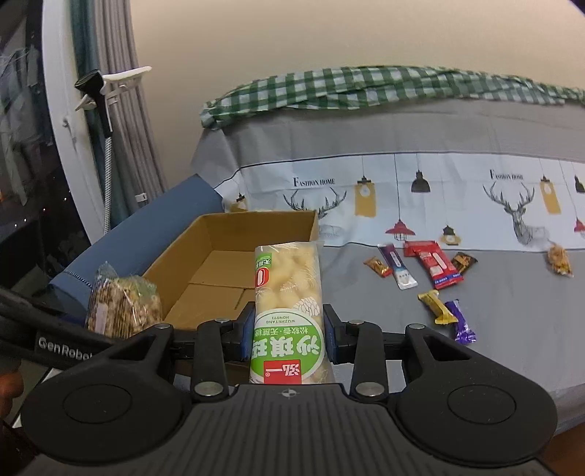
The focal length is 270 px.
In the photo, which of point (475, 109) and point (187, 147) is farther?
point (187, 147)

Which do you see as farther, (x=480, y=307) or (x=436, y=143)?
(x=436, y=143)

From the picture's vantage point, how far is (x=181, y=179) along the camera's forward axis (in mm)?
1182

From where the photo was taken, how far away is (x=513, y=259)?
1.627ft

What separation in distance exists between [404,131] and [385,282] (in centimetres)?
46.7

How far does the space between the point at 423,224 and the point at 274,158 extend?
1.586ft

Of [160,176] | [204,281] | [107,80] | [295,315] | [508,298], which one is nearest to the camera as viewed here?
[295,315]

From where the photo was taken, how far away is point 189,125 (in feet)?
3.405

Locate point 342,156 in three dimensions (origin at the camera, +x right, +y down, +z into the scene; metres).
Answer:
(0.156, -0.263, 0.778)

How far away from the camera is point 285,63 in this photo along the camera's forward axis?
0.826 m

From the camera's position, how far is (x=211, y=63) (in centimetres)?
87.9

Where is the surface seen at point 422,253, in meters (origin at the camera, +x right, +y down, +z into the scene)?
(0.297, 0.018, 0.565)

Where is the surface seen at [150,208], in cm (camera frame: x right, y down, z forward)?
(-36.0, -9.4, 63.6)

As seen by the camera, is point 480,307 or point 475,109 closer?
point 480,307

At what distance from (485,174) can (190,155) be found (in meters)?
1.131

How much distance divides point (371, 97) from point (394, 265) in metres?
0.497

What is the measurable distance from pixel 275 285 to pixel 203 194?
685mm

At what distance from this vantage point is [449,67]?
683mm

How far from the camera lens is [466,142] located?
0.650m

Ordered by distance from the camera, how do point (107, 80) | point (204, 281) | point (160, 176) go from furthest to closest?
point (160, 176) → point (107, 80) → point (204, 281)

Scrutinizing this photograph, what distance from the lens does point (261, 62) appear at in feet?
2.768

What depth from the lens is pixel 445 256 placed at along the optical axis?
529 mm

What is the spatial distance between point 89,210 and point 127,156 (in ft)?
1.299
